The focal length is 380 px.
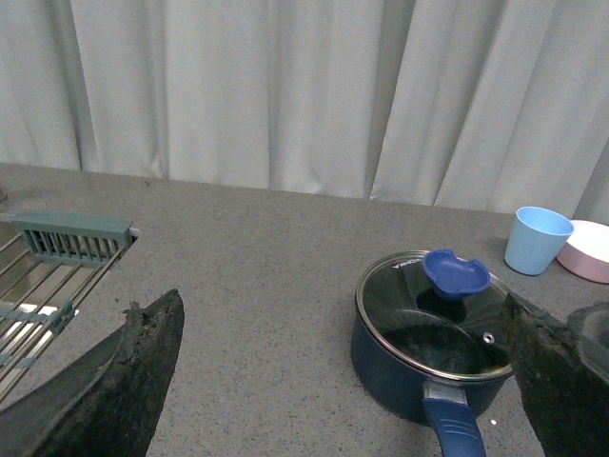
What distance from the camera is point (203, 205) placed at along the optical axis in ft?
2.224

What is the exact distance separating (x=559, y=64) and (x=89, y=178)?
0.844 m

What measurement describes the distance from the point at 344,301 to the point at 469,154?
14.23 inches

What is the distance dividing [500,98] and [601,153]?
0.236 meters

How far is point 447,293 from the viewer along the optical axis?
33.8cm

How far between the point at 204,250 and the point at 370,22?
42.1cm

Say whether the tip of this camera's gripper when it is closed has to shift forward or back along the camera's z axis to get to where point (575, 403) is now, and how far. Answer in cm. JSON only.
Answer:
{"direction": "back", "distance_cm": 2.7}

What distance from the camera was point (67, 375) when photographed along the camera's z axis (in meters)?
0.068

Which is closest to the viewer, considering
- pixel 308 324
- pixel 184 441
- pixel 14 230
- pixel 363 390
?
pixel 184 441

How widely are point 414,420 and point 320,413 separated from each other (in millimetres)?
89

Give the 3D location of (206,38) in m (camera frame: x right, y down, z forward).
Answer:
(-0.157, -0.314, 0.604)

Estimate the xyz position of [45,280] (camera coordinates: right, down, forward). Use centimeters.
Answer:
(-40.2, 7.1, 58.5)

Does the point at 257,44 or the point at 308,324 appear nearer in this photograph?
the point at 308,324

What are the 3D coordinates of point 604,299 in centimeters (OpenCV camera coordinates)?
(42.8, 9.2, 53.6)

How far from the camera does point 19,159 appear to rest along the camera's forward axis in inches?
30.27

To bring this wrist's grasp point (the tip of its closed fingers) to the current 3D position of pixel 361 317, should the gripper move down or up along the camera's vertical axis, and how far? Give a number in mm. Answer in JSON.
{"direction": "down", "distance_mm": 60}

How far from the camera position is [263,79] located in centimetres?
62.7

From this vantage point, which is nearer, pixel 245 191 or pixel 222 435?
pixel 222 435

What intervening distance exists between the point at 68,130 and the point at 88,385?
2.677 feet

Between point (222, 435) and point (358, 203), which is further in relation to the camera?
point (358, 203)

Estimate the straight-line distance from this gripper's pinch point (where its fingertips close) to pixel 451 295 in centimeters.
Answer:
26.9

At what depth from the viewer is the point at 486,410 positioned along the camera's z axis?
1.227ft

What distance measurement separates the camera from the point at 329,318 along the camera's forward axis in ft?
1.529

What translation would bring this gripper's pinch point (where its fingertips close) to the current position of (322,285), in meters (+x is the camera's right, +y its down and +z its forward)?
(0.014, 0.050, 0.418)

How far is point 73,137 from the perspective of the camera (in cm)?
74.1

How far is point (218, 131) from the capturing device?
688 mm

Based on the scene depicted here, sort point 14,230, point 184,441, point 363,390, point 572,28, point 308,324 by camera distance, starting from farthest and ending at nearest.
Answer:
point 14,230
point 572,28
point 308,324
point 363,390
point 184,441
